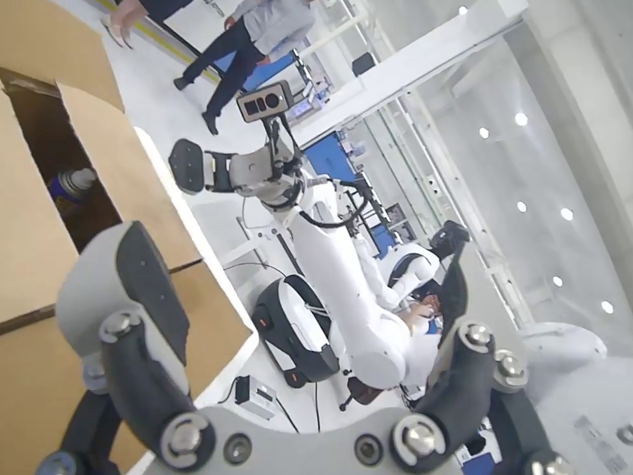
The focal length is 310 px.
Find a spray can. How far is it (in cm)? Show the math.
Pixel: (69, 187)
Opposite edges: (63, 172), (82, 200)
Span in the image = √((82 - 63)² + (200 - 172)²) = 34 px
Physical span ≈ 3.8 cm
Depth = focal length · physical span / span in the image = 310 · 3.8 / 34 = 34.6 cm
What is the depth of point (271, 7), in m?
2.566
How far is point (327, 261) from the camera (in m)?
0.488
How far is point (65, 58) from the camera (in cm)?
34.7
